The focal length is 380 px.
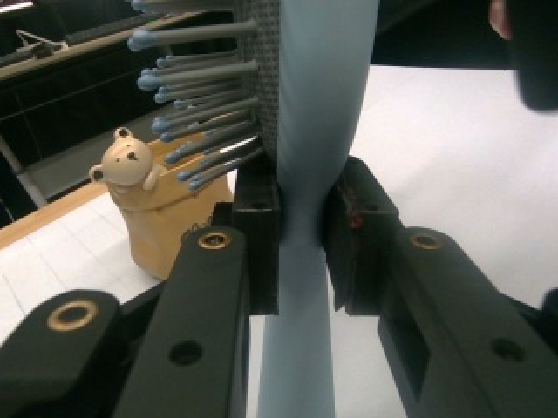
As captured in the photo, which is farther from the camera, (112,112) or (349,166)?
(112,112)

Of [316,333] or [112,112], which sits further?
[112,112]

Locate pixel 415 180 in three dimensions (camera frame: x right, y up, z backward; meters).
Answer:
(0.108, 0.023, -0.299)

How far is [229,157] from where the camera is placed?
0.349 feet

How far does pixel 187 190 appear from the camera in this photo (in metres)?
0.233

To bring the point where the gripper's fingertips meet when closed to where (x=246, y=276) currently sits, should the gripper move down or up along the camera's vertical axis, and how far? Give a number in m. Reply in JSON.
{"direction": "down", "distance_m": 0.018}

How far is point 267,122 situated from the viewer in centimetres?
10.1

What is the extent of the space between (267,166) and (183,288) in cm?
5.1

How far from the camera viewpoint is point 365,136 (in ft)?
1.245

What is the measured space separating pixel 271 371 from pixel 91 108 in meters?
1.705

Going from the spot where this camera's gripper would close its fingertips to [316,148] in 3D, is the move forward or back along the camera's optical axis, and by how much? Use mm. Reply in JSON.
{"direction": "back", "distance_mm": 19}

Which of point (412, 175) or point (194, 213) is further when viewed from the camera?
point (412, 175)

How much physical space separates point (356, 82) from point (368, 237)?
33 millimetres

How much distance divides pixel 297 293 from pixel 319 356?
2.0cm

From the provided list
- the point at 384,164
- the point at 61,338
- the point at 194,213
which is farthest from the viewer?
the point at 384,164

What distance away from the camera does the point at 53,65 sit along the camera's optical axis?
3.231 ft

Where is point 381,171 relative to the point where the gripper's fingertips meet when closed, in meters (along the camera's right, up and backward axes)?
(0.081, 0.027, -0.211)

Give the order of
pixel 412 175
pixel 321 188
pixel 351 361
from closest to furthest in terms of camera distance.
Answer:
pixel 321 188 < pixel 351 361 < pixel 412 175

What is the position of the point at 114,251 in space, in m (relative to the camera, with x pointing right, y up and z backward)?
(-0.135, -0.035, -0.308)

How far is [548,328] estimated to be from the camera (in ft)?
0.203

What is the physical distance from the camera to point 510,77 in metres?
0.415

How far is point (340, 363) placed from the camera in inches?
7.27

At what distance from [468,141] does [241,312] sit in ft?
1.065

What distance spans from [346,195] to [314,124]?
0.018 metres

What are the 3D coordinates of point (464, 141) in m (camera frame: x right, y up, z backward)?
(0.163, 0.059, -0.330)

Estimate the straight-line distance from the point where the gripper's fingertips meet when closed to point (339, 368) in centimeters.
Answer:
11.4

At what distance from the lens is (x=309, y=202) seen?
0.096m
